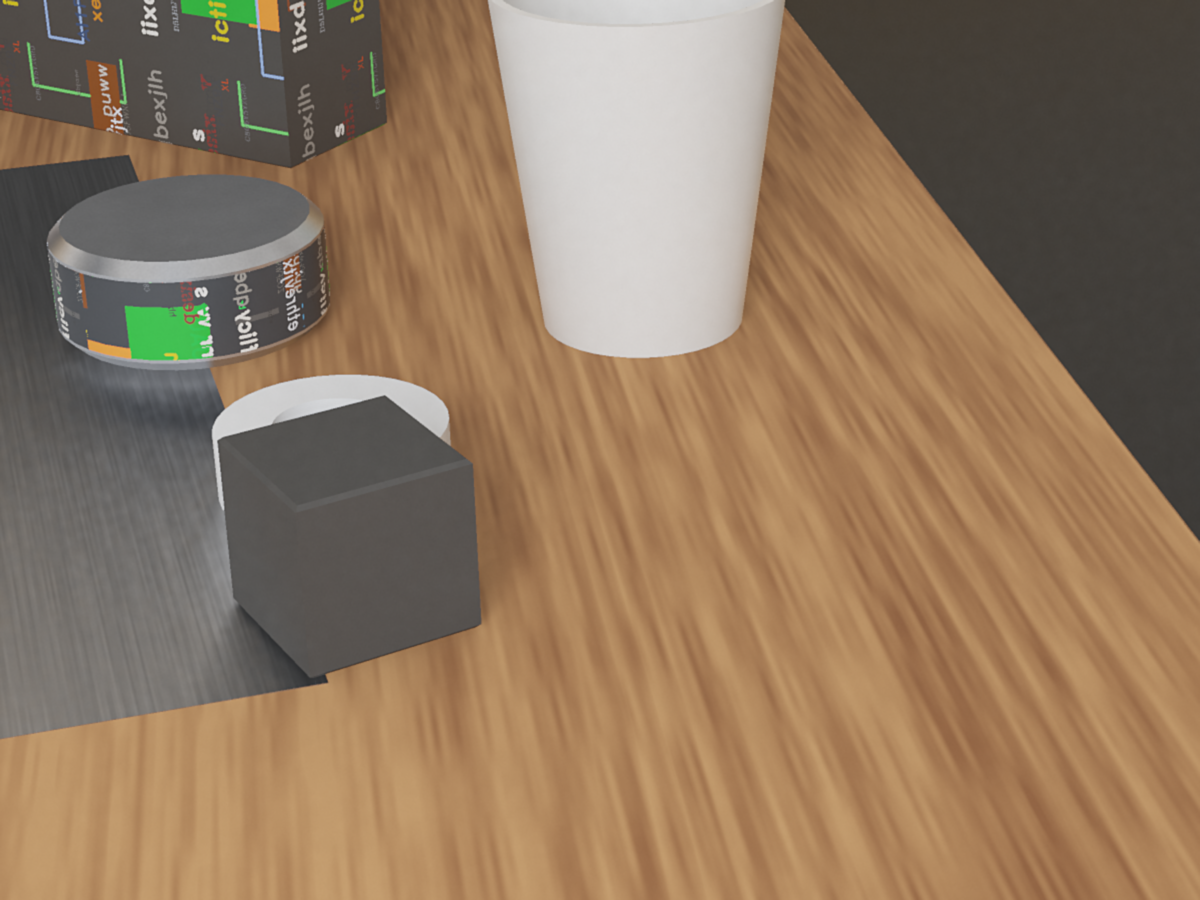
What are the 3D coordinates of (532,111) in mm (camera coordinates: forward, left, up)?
(715, 20, 98)

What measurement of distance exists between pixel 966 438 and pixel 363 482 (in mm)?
197

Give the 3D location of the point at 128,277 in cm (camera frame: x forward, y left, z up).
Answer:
(72.8, 13.9, 5.1)

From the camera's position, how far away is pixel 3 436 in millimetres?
705

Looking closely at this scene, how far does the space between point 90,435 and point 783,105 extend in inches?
14.15

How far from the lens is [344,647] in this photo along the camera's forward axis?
0.580 metres

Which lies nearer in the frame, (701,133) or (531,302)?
(701,133)

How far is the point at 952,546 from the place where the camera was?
2.070ft

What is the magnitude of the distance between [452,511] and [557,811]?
86 mm

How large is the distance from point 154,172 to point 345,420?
0.337 meters

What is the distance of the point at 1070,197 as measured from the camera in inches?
131.48

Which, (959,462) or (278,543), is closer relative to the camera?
(278,543)

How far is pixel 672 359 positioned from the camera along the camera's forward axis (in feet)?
2.435

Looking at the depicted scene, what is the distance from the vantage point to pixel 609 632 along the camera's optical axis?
1.956ft

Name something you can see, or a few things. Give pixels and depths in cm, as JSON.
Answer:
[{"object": "can", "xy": [189, 271], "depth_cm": 72.8}]

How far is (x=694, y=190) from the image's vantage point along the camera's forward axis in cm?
71.7

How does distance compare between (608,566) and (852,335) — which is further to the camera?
(852,335)

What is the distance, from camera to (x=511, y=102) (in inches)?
28.57
